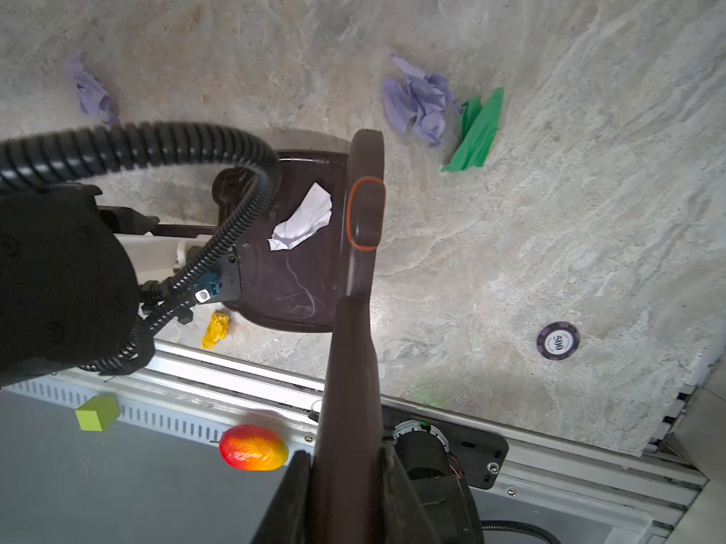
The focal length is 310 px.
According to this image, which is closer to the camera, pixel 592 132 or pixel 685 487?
pixel 592 132

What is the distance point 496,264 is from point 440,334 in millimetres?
88

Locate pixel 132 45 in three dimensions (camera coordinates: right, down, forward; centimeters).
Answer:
(-21.9, -20.0, 28.6)

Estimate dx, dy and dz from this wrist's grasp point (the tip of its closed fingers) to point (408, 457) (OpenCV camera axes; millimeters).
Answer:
(56, 125, 223)

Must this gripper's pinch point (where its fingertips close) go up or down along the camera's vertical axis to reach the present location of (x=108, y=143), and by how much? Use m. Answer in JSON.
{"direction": "up", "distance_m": 0.085}

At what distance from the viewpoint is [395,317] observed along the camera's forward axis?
33.6cm

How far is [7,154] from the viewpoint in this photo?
6.0cm

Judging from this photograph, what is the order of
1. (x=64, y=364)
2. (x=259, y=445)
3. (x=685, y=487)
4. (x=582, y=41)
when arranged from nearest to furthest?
1. (x=64, y=364)
2. (x=582, y=41)
3. (x=259, y=445)
4. (x=685, y=487)

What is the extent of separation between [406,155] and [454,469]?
298 mm

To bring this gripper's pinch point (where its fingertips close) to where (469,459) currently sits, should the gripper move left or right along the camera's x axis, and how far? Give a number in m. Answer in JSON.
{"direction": "right", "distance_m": 0.111}

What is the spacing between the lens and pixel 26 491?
42.0 centimetres

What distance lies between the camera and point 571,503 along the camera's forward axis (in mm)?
373

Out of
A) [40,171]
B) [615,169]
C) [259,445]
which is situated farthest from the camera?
[259,445]

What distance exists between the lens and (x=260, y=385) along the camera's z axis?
0.36 m

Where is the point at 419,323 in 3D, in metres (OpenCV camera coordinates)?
(0.060, 0.055, 0.337)

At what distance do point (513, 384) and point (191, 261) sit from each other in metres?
0.34

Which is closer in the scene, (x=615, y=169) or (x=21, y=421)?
(x=615, y=169)

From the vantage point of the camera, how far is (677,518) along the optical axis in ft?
1.22

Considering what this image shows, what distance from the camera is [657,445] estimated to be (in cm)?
37.7

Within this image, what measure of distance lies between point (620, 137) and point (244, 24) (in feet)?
1.12

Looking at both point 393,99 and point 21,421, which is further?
point 21,421

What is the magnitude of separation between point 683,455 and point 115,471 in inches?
29.35

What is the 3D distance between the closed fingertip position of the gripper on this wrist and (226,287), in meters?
0.14

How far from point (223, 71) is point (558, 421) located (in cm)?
49.0

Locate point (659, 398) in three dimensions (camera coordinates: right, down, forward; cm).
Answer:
(31.2, 12.6, 34.5)

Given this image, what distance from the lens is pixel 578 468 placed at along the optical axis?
365 mm

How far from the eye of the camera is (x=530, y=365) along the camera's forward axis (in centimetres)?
34.3
